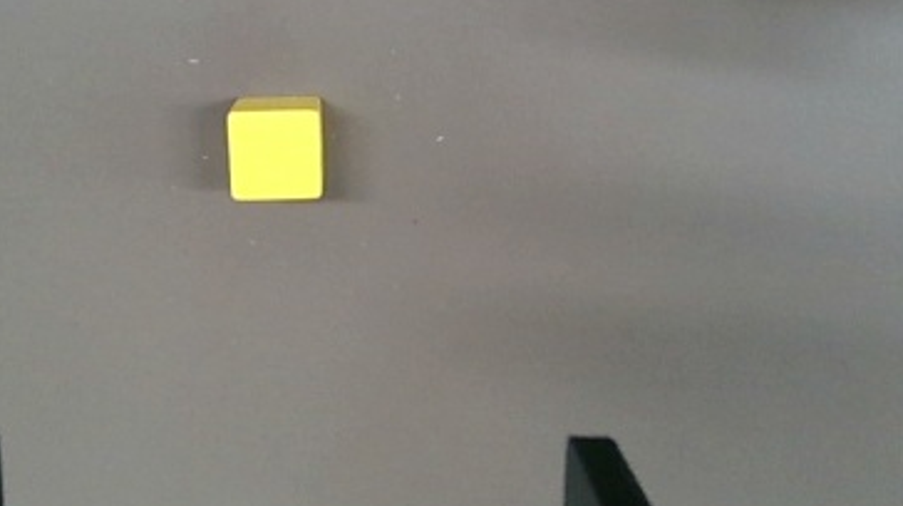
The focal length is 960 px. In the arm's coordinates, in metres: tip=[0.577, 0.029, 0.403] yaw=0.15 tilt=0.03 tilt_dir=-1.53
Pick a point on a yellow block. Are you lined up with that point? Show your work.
Yellow block: at (276, 132)
Spot straight below the gripper: (332, 113)
Offset right in the picture ~ -0.030 m
Offset up in the picture ~ -0.002 m
Picture right, in the arm's axes = (cos(yaw), sin(yaw)) = (cos(0.15), sin(0.15)) = (0.989, 0.149)
Picture up, in the arm's axes = (-sin(yaw), cos(yaw)) = (-0.149, 0.989)
Move = offset right * picture right + offset up * picture up = -0.030 * (0.989, 0.149) + (-0.002) * (-0.149, 0.989) = (-0.029, -0.006) m
Target = tip + move = (0.577, 0.029) + (-0.029, -0.006) = (0.548, 0.023) m
Length of the move = sqrt((-0.029)**2 + (-0.006)**2) = 0.030 m
Lined up (within 0.02 m)? 0.030 >= 0.02, so no
